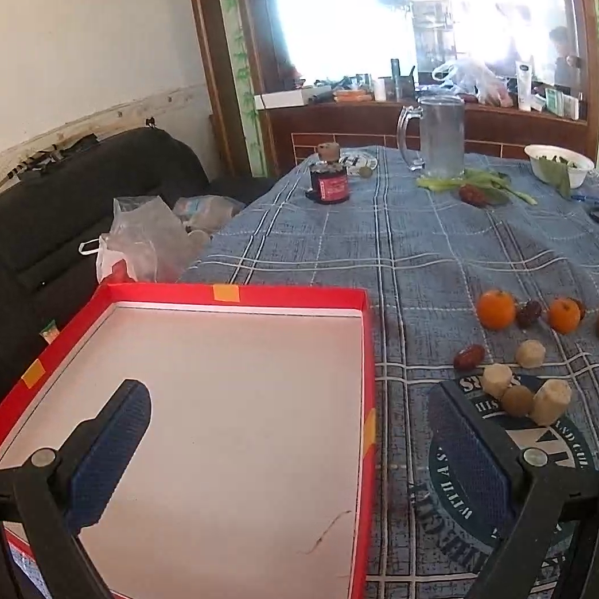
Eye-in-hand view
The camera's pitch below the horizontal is 36°.
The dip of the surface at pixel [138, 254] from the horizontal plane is 66°.
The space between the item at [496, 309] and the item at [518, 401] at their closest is 72 mm.
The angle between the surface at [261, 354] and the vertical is 87°.
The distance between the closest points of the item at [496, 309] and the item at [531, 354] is 28 mm.
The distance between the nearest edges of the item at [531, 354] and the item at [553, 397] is 36 mm.
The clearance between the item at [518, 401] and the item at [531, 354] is 35 mm.
